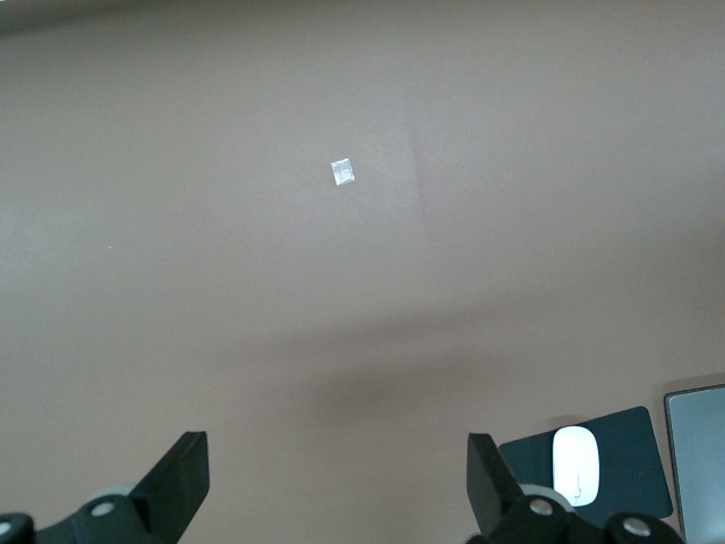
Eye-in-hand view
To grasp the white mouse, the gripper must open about 6 centimetres.
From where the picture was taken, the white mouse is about 57 centimetres away.
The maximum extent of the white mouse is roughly 10 centimetres.
